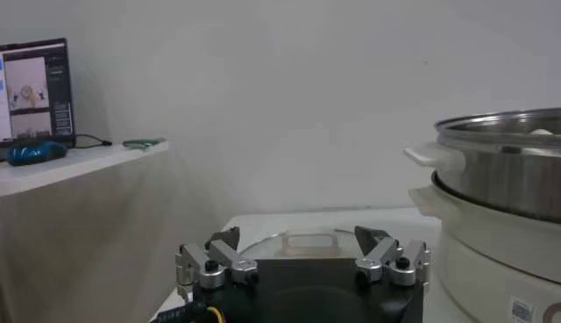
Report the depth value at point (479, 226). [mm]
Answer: 298
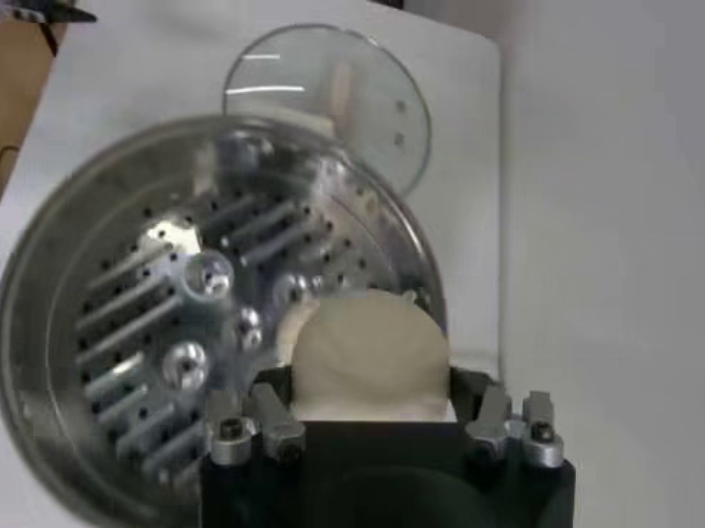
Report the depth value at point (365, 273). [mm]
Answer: 423
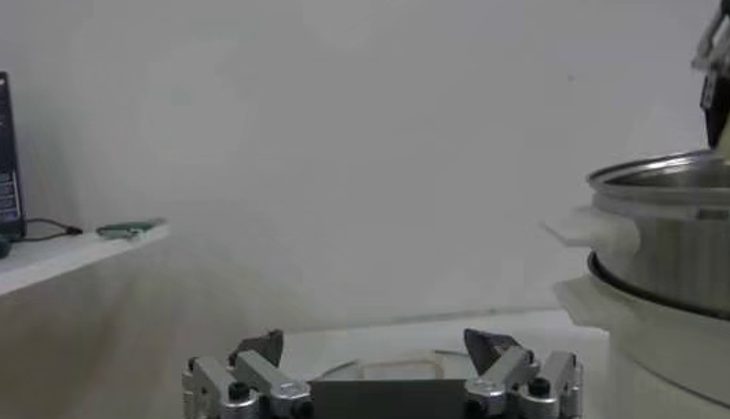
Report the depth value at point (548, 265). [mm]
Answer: 668
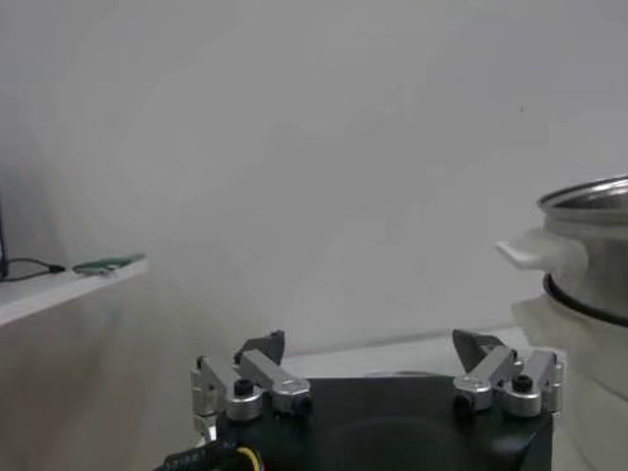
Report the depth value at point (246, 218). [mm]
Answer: 700
